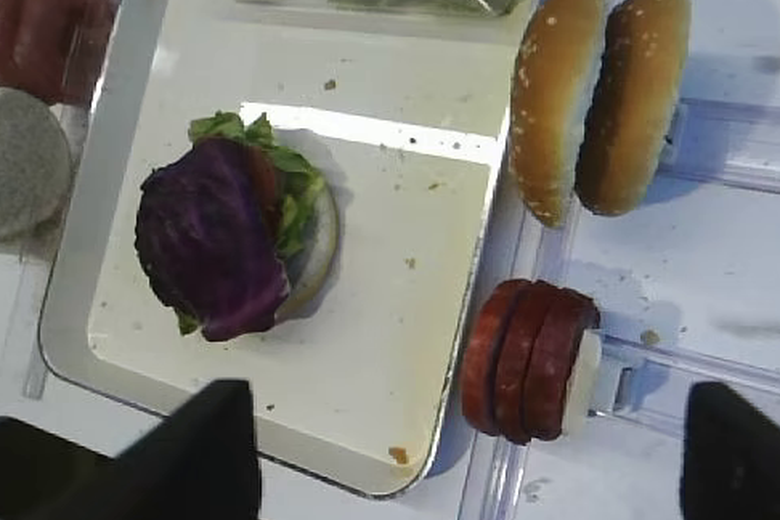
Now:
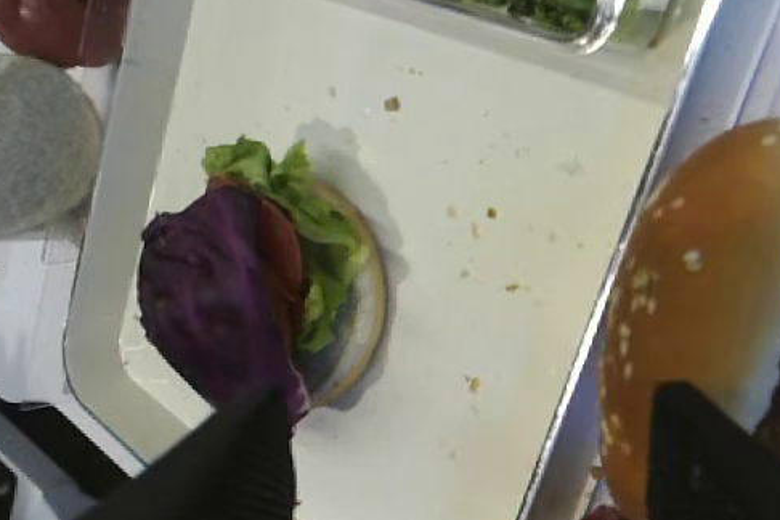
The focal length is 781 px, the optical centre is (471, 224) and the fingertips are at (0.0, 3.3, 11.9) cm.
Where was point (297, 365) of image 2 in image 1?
[279, 257]
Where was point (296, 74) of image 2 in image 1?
[249, 80]
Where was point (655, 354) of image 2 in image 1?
[543, 65]
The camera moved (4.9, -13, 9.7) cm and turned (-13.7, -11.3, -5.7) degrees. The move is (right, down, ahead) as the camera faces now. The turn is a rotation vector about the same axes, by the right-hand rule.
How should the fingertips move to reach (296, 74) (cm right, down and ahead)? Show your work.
Match in image 1: (249, 80)
Lens distortion: small
Without the rotation = (249, 80) rotated by (13.7, 11.3, 5.7) degrees = (424, -133)
Disparity in y = -133 - 74 = -207 px
Pixels from centre = -133 - 224 = -357 px
Depth = (focal length × move down - pixels from centre × move ahead) / disparity = (781 × (-13) - (-357) × 9.7) / (-207) = (-10153 - (-3462.9)) / (-207) = -6690.1 / (-207) = 32.3 cm
Right of the camera = (x - centre x) × depth / focal length = (296 - 471) × 32.3 / 781 = -7.2 cm
Down from the camera = (y - centre y) × depth / focal length = (74 - 224) × 32.3 / 781 = -6.2 cm
From the fingertips = (right, down, depth) - fingertips = (-7.2, -6.2, 32.3) - (0.0, 3.3, 11.9) = (-7.2, -9.5, 20.4) cm
Is that point where the fingertips would close? no
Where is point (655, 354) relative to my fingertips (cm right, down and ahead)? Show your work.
Match in image 1: (543, 65)
Lens distortion: small
Without the rotation = (543, 65) rotated by (13.7, 11.3, 5.7) degrees = (745, -138)
Disparity in y = -138 - 354 = -492 px
Pixels from centre = -138 - 224 = -362 px
Depth = (focal length × move down - pixels from centre × move ahead) / disparity = (781 × (-13) - (-362) × 9.7) / (-492) = (-10153 - (-3511.4)) / (-492) = -6641.6 / (-492) = 13.5 cm
Right of the camera = (x - centre x) × depth / focal length = (655 - 471) × 13.5 / 781 = 3.2 cm
Down from the camera = (y - centre y) × depth / focal length = (354 - 224) × 13.5 / 781 = 2.2 cm
From the fingertips = (right, down, depth) - fingertips = (3.2, 2.2, 13.5) - (0.0, 3.3, 11.9) = (3.2, -1.1, 1.6) cm
Is that point where the fingertips would close? no
